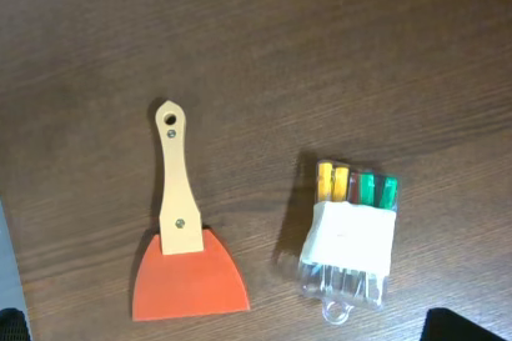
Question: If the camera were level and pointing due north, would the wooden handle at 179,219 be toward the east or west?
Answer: west

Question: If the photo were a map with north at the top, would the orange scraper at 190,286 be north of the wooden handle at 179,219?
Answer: no

